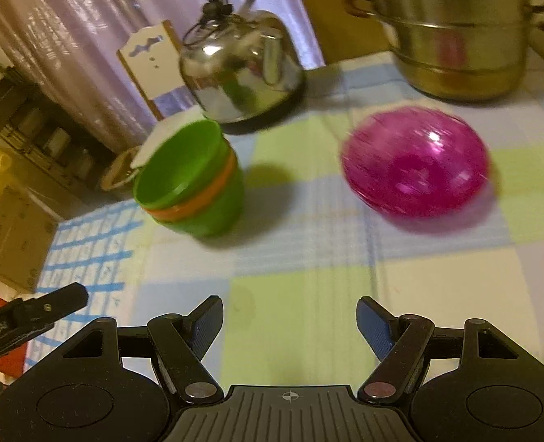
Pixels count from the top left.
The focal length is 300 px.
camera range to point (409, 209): 11.8 in.
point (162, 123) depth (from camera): 64.2 in.
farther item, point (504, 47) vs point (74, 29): Point (74, 29).
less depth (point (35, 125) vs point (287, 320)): Point (287, 320).
